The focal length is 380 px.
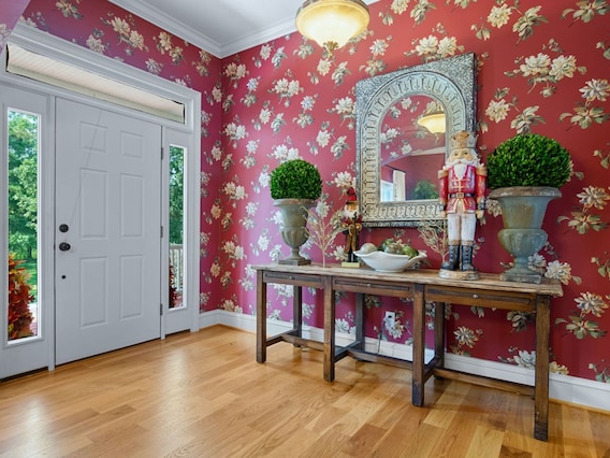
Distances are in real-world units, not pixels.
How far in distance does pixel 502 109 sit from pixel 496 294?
49.1 inches

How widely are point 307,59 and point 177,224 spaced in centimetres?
192

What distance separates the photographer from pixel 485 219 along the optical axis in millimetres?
2551

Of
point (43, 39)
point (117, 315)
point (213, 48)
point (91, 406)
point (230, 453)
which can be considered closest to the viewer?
point (230, 453)

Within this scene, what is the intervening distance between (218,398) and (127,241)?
1619 mm

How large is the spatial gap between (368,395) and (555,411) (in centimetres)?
105

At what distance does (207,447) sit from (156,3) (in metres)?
3.28

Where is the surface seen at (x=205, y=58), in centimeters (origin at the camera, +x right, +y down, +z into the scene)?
(-100, -171, 378)

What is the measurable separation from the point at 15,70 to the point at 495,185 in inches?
122

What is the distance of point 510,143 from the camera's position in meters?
2.06

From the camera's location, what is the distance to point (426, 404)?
222 cm

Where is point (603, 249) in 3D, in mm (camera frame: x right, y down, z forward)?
(1710, 120, 2211)

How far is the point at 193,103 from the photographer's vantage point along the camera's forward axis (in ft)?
12.1

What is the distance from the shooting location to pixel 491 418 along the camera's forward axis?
81.5 inches

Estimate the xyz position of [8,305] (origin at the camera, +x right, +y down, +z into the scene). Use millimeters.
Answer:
(-1967, 508, 2468)

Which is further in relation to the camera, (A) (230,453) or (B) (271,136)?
(B) (271,136)

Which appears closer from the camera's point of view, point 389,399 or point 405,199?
point 389,399

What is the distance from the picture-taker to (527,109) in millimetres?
2408

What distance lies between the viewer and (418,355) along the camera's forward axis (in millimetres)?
2215

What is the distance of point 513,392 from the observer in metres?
2.20

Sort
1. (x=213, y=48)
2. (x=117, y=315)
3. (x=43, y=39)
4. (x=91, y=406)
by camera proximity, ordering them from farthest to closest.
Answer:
(x=213, y=48) > (x=117, y=315) > (x=43, y=39) > (x=91, y=406)

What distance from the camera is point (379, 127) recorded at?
2893mm

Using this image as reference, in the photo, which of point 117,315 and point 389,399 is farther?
point 117,315
